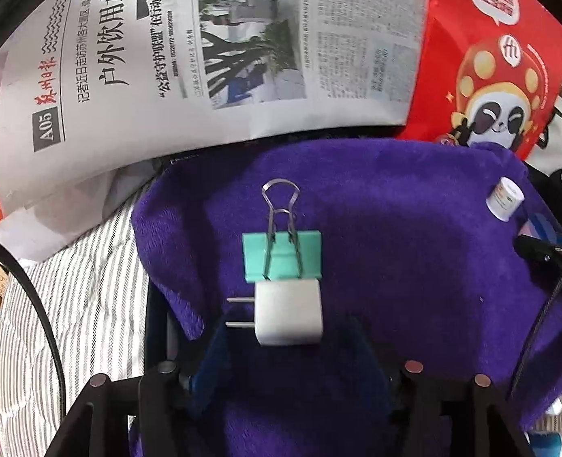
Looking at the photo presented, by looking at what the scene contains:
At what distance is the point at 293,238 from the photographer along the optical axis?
0.428 ft

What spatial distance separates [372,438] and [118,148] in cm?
17.8

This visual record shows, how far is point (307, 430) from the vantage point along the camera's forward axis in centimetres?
8.7

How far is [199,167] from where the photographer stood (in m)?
0.157

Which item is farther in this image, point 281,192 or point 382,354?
point 281,192

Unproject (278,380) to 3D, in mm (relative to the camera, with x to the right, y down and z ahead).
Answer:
(-2, 72, 104)

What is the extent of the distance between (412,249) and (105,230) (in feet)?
0.787

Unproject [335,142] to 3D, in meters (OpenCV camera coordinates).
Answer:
(0.038, -0.062, 0.167)

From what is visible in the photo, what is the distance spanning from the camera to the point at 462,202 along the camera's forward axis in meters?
0.177

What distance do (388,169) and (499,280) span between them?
123 millimetres

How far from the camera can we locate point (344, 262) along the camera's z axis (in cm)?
14.3

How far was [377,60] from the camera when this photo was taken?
0.452 feet

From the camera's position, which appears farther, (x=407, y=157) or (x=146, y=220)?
(x=407, y=157)

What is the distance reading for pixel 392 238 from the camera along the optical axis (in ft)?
0.505

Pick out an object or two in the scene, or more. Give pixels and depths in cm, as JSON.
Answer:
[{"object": "purple towel", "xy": [375, 224], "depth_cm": 16.1}]

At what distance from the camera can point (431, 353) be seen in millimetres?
106

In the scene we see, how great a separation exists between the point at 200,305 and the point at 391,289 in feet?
0.344

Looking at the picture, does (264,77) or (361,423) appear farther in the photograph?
(264,77)
